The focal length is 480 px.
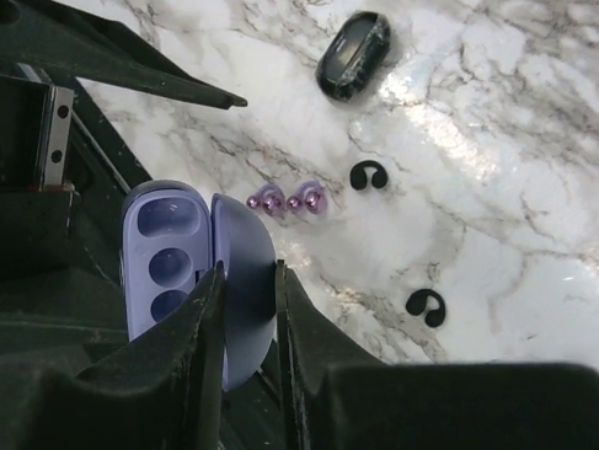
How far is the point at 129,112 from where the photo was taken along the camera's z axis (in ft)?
1.441

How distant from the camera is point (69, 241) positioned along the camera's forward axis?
0.220m

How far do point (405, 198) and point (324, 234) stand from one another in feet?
0.212

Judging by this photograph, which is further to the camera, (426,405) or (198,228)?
(198,228)

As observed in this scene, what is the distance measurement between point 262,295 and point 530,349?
0.236 meters

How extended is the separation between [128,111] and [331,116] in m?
0.198

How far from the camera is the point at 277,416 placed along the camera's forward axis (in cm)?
37.0

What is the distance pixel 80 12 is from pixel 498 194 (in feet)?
0.872

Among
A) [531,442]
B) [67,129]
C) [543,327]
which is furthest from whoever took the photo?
[543,327]

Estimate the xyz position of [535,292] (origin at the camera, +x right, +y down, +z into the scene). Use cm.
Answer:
(14.8, 4.2, 31.2)

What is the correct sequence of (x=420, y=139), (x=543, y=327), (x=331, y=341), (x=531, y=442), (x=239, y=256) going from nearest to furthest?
1. (x=531, y=442)
2. (x=331, y=341)
3. (x=239, y=256)
4. (x=543, y=327)
5. (x=420, y=139)

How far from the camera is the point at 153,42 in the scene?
43.4cm

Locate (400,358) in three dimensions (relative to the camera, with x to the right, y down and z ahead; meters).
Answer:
(0.069, 0.092, 0.339)

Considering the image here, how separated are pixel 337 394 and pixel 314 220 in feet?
1.090

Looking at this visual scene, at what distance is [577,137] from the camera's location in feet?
1.012

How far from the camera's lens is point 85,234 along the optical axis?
1.465 ft

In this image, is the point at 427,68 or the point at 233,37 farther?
the point at 233,37

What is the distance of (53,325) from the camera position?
16.8 centimetres

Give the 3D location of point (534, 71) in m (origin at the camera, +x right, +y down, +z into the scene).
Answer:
(0.153, -0.100, 0.319)

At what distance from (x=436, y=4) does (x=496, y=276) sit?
0.194 metres

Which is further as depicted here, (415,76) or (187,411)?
(415,76)

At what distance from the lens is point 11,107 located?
0.193 m

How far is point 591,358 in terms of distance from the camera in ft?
0.981
